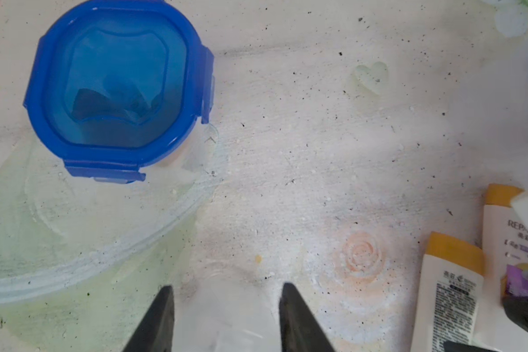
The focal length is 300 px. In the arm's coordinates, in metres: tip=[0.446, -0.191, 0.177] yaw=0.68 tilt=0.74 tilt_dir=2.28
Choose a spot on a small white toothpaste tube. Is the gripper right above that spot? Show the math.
Small white toothpaste tube: at (451, 269)
Where the gripper would land: (235, 252)
Gap right in the picture ≈ 0.166 m
Gap up in the picture ≈ -0.009 m
Picture right, in the arm's axes = (cos(yaw), sin(yaw)) = (cos(0.68), sin(0.68)) = (0.778, 0.629)
Picture up, in the arm's axes = (-sin(yaw), cos(yaw)) = (-0.629, 0.778)
Move = gap right × picture right + gap up × picture up = 0.166 × (0.778, 0.629) + (-0.009) × (-0.629, 0.778) = (0.135, 0.097) m
New position = tip + move = (0.446, -0.191) + (0.135, 0.097) = (0.581, -0.094) m
Length of the move = √(0.135² + 0.097²) = 0.166 m
Lined up (within 0.02 m)? 0.166 ≥ 0.02, so no
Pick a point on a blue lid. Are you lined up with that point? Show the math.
Blue lid: at (112, 70)
Where the gripper would land: (235, 252)
Gap right in the picture ≈ -0.056 m
Gap up in the picture ≈ 0.089 m
Picture right, in the arm's axes = (cos(yaw), sin(yaw)) = (cos(0.68), sin(0.68)) = (0.778, 0.629)
Picture up, in the arm's axes = (-sin(yaw), cos(yaw)) = (-0.629, 0.778)
Move = gap right × picture right + gap up × picture up = -0.056 × (0.778, 0.629) + 0.089 × (-0.629, 0.778) = (-0.100, 0.034) m
New position = tip + move = (0.446, -0.191) + (-0.100, 0.034) = (0.346, -0.157) m
Length of the move = √((-0.100)² + 0.034²) = 0.106 m
Lined up (within 0.02 m)? 0.106 ≥ 0.02, so no
